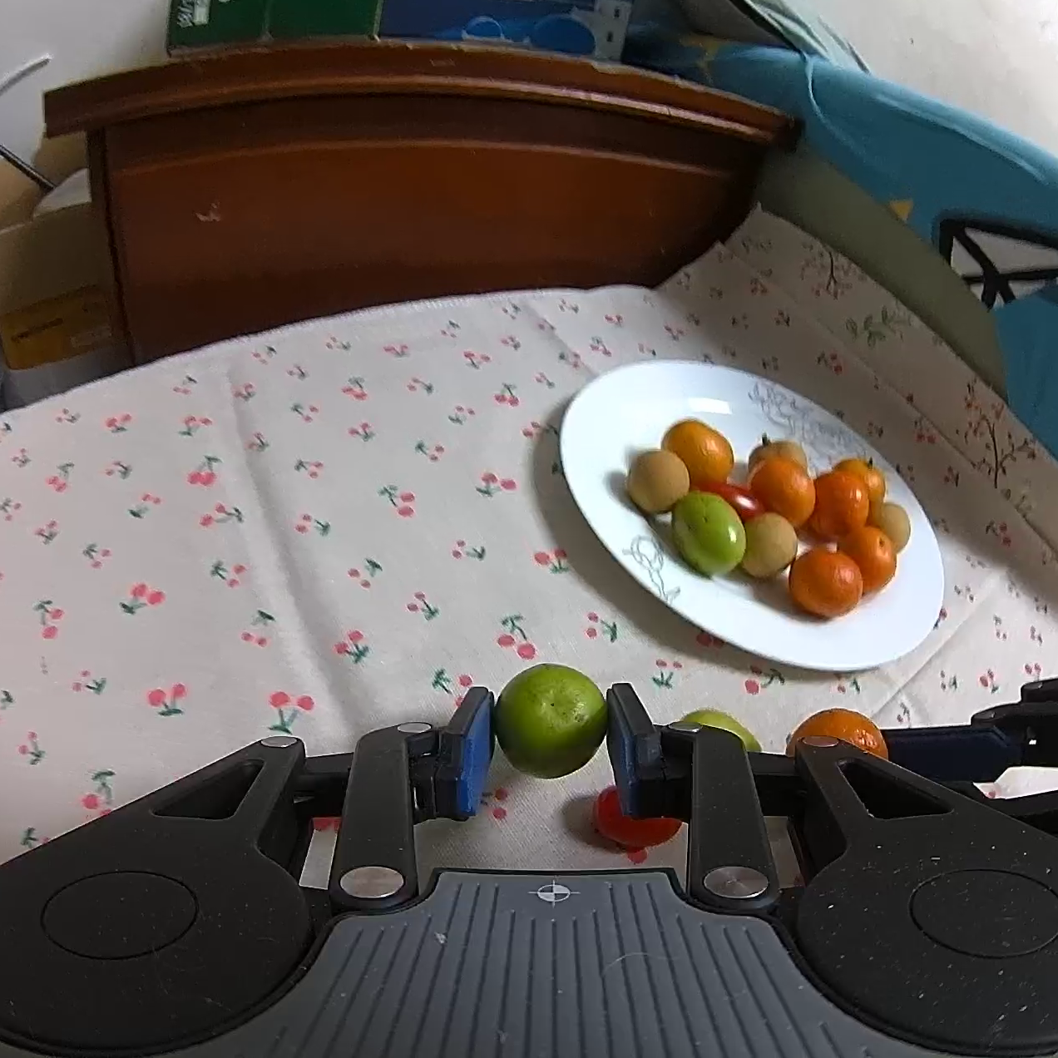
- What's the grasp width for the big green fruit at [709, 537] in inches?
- 1.3 inches
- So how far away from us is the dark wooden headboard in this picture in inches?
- 11.0 inches
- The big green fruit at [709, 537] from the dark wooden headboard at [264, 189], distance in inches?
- 11.9 inches
